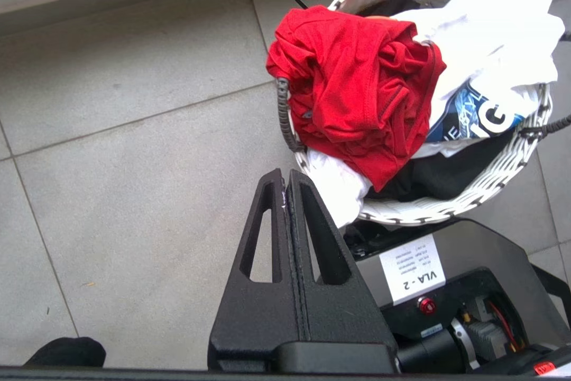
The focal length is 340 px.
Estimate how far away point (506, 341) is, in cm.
68.2
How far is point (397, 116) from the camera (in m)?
0.417
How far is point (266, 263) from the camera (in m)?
0.796
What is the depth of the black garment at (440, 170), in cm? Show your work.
Real size: about 7.3 cm
Edge pixels: (436, 154), (449, 199)
Apparent size = sqrt((449 - 436)^2 + (199 - 154)^2) = 47 px
Distance from the camera = focal length * real size / apparent size = 340 * 7.3 / 47 = 52.8 cm
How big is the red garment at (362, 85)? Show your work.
Real size: about 23.6 cm
Edge pixels: (277, 29), (428, 129)
Apparent size = sqrt((428 - 277)^2 + (129 - 29)^2) = 181 px
